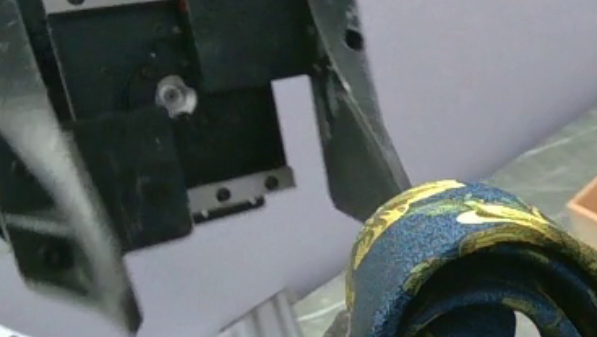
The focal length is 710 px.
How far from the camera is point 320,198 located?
82.4 cm

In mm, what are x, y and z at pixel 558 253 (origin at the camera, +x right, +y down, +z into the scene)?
(43, 14, 112)

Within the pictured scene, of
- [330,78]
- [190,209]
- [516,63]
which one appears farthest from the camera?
[516,63]

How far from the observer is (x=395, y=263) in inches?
4.55

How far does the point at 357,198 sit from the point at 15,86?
11.1 centimetres

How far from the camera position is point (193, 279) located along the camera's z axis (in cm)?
84.3

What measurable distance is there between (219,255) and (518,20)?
0.433 m

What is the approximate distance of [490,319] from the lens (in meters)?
0.111

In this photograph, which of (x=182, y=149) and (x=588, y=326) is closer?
(x=588, y=326)

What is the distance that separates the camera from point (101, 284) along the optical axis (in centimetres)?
19.9

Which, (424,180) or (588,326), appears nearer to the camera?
(588,326)

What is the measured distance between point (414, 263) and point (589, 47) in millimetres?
797

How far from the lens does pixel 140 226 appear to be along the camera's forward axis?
266 millimetres

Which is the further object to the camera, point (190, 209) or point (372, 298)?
point (190, 209)

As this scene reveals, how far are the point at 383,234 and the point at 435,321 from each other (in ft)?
0.080

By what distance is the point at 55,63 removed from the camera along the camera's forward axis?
0.869 feet

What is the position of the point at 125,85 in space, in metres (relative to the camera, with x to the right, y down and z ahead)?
(-0.060, -0.029, 0.271)

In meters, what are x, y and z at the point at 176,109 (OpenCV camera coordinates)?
(-0.044, -0.021, 0.277)

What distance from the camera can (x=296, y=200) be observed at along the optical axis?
82.0cm

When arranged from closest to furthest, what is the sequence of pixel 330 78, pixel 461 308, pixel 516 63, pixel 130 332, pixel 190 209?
pixel 461 308, pixel 130 332, pixel 330 78, pixel 190 209, pixel 516 63

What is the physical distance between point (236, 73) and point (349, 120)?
51 millimetres

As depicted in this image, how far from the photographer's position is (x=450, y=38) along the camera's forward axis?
77.6 cm

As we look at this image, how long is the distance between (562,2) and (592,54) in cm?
8.1
